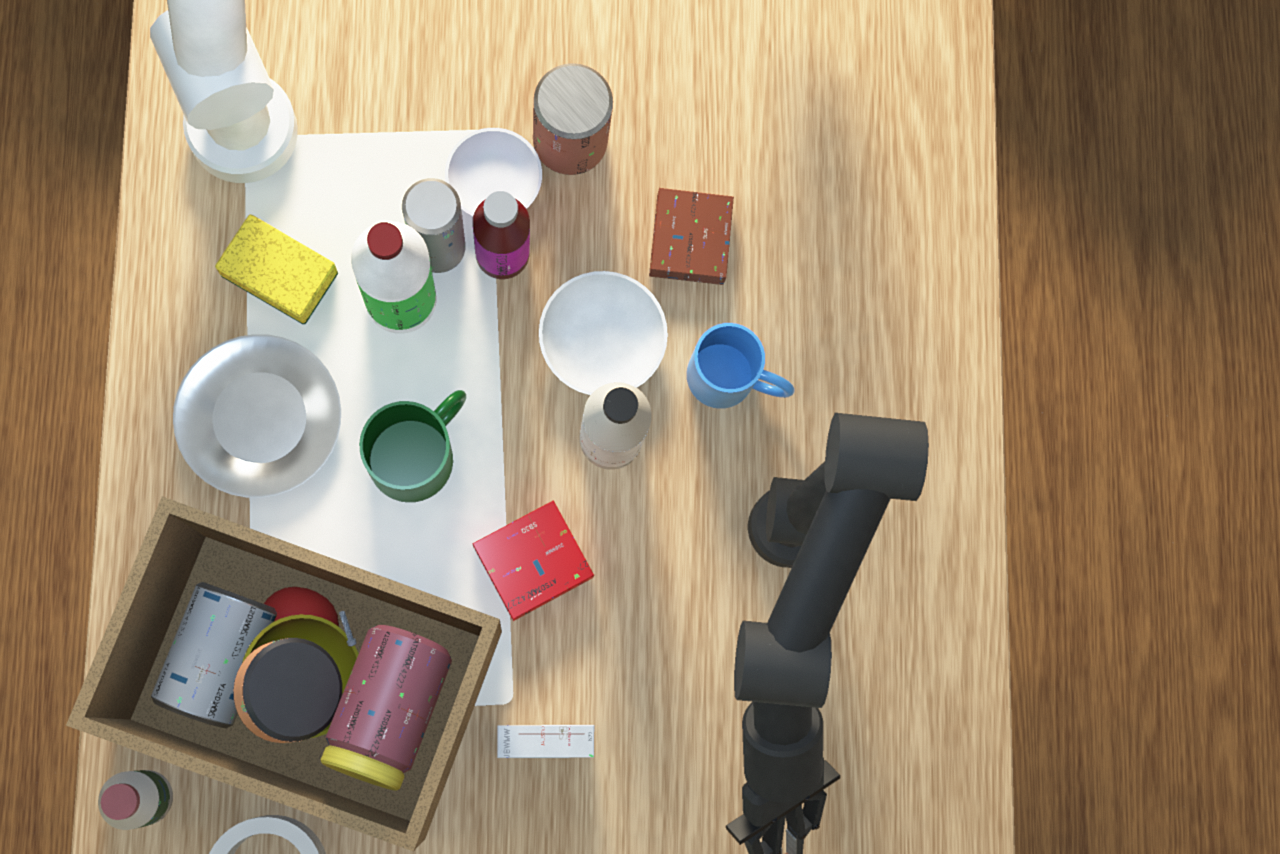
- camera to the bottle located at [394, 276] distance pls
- Around 4.8 ft
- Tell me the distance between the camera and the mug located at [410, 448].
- Around 5.3 ft
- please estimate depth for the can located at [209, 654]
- Around 4.7 ft
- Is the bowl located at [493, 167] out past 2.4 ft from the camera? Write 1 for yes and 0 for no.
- 1
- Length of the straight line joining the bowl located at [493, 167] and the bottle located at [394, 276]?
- Around 0.8 ft
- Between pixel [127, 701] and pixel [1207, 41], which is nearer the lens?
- Pixel [127, 701]
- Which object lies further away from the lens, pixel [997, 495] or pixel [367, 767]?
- Pixel [997, 495]
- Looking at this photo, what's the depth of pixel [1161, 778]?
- Around 7.3 ft
